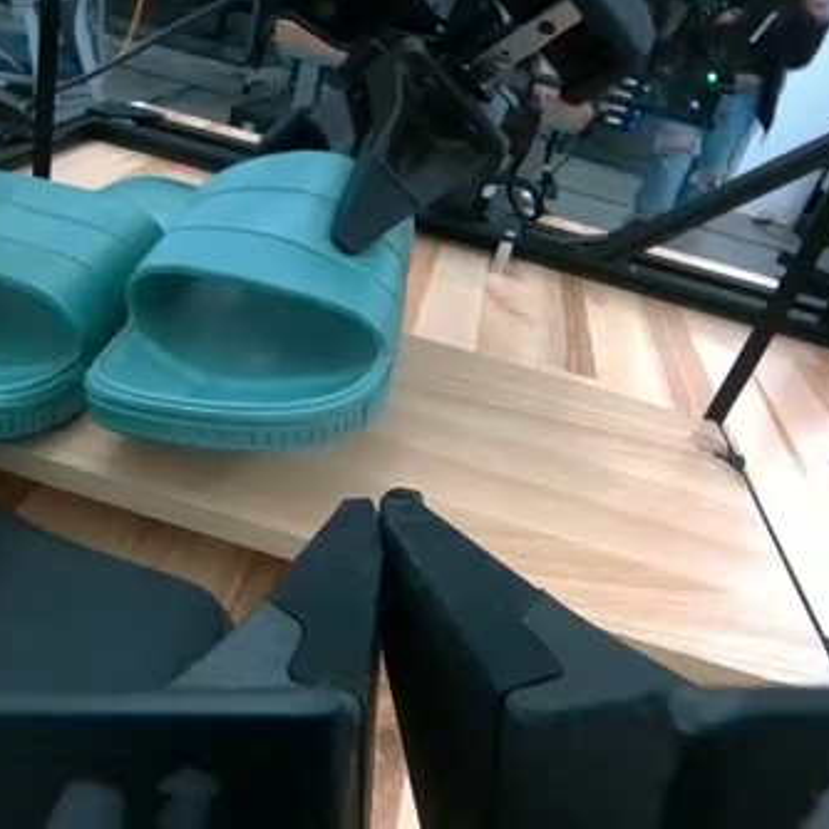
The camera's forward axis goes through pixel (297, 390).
**Question:** In centimeters, what is the displacement from the camera's optical center to the teal slide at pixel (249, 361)? Use the axes x right, y up, z forward.
**Answer:** -1.7, 1.1, 28.9

